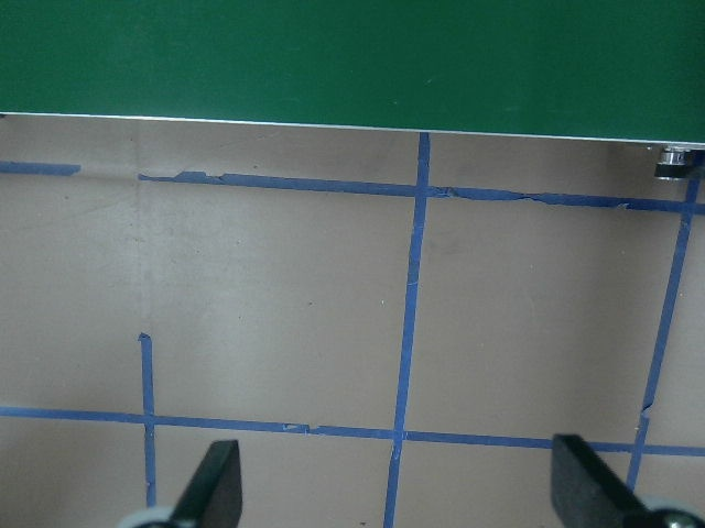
Does the surface at x=486, y=176 appear deeper in the image than the surface at x=678, y=133? Answer in JSON.
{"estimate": true}
Which sits further from the lens, the surface at x=102, y=421 or the surface at x=98, y=63? Answer in JSON.
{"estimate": "surface at x=102, y=421"}
Tell me the distance from the viewpoint to the surface at x=456, y=457. (in inches) Roughly is fine. Answer in JSON.
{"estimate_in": 20}
